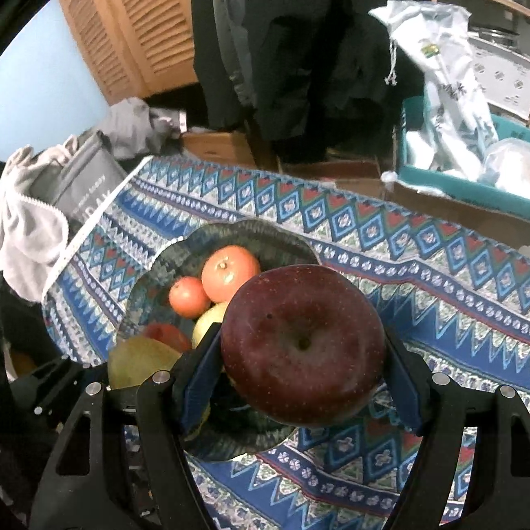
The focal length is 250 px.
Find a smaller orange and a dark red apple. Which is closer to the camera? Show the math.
Smaller orange: at (230, 266), depth ~ 23.7 cm
Dark red apple: at (303, 352), depth ~ 8.3 cm
Comparison: 8.3 < 23.7
Answer: dark red apple
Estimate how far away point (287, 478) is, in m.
0.16
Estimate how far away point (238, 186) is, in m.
0.34
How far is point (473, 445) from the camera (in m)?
0.15
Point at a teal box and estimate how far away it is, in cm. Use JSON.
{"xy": [482, 195], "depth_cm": 31.5}
